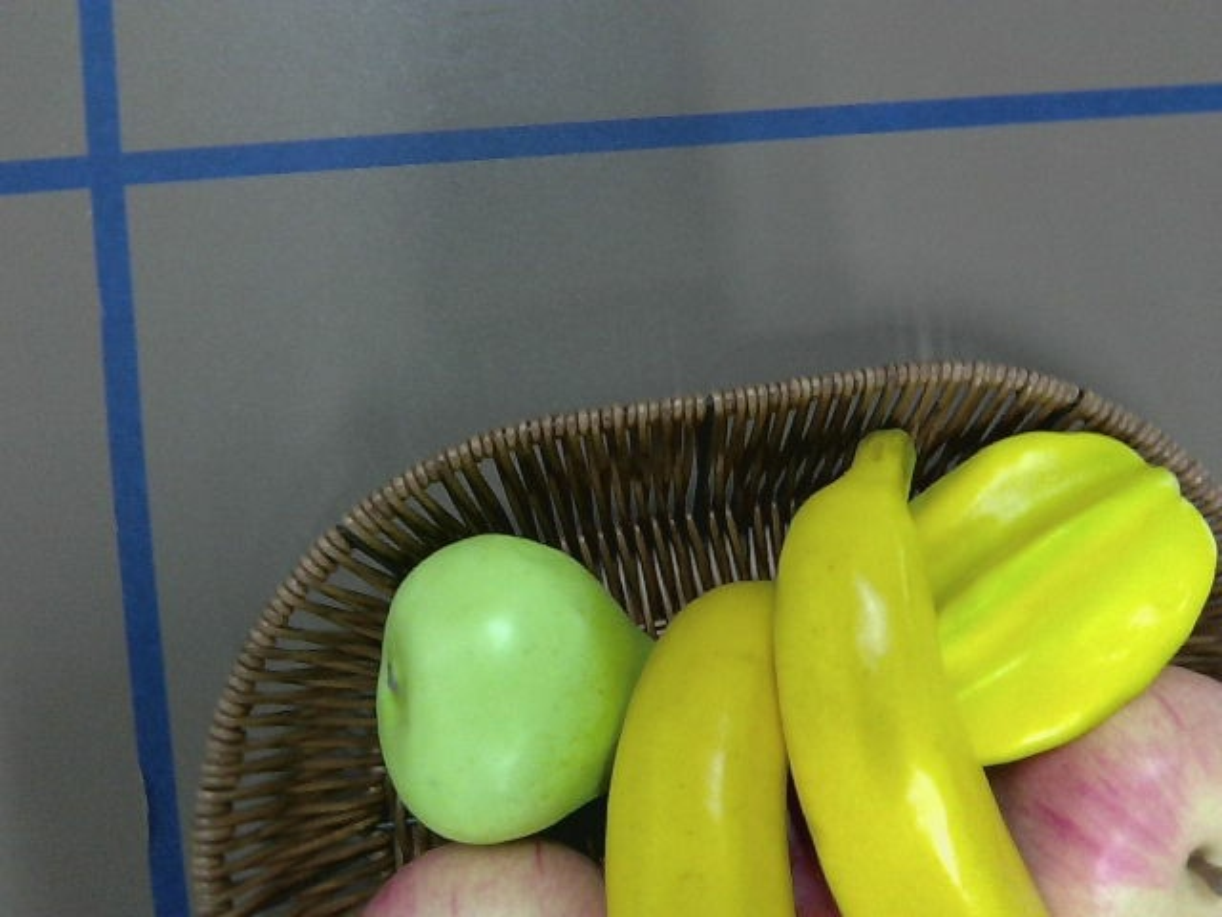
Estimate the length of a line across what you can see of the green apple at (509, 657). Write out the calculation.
True span ~ 7.1 cm
Endpoints: (451, 840), (545, 547)
Apparent span = sqrt((545 - 451)**2 + (840 - 547)**2) = 308 px
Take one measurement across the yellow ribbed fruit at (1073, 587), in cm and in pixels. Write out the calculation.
True span ~ 6.4 cm
Endpoints: (1020, 436), (1116, 710)
Apparent span = sqrt((1116 - 1020)**2 + (710 - 436)**2) = 290 px
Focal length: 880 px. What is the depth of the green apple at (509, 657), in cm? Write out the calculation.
Distance = focal length * true span / apparent span = 880 * 7.1 / 308 = 20.3 cm
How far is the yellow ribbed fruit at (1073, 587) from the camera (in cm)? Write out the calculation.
Distance = focal length * true span / apparent span = 880 * 6.4 / 290 = 19.4 cm
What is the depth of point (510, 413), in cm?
27.1
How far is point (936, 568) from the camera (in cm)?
19.9
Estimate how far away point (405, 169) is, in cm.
27.0
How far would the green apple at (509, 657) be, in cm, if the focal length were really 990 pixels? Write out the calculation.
Distance = focal length * true span / apparent span = 990 * 7.1 / 308 = 22.8 cm
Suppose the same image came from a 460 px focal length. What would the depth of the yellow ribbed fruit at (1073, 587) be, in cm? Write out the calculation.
Distance = focal length * true span / apparent span = 460 * 6.4 / 290 = 10.2 cm
